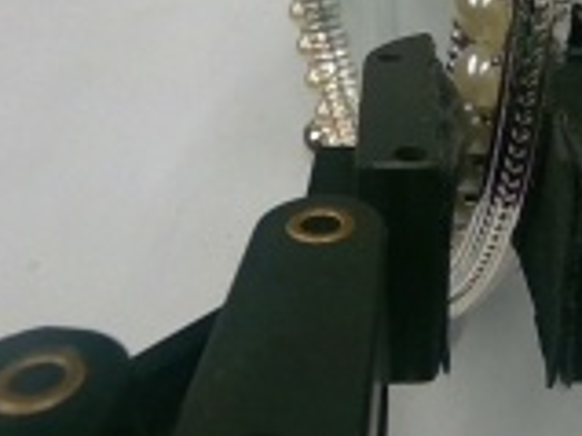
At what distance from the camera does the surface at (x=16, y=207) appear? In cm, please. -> 24.7 cm
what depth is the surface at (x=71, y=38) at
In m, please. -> 0.286 m
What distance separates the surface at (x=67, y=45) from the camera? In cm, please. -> 28.4 cm
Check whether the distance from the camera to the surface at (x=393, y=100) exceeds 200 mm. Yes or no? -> no
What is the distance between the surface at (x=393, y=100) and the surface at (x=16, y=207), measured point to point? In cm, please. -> 17.6 cm
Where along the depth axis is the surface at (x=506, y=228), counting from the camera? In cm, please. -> 9.8 cm
